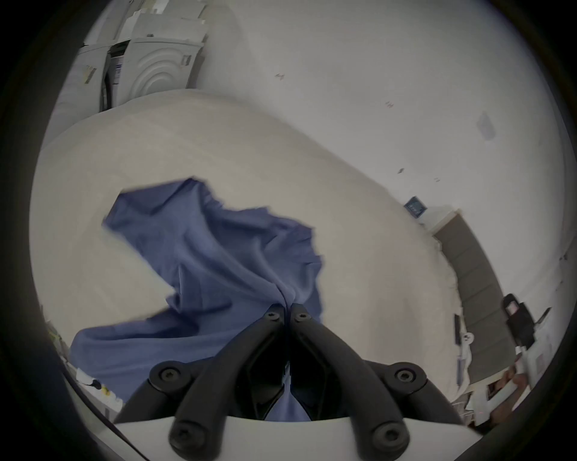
[INFO] the point at (234, 130) z-depth: 51.3 cm
[INFO] farther from camera (the point at (433, 259) vs the point at (340, 225)): The point at (433, 259)
[INFO] camera-to-point at (210, 226) distance: 25.1 cm
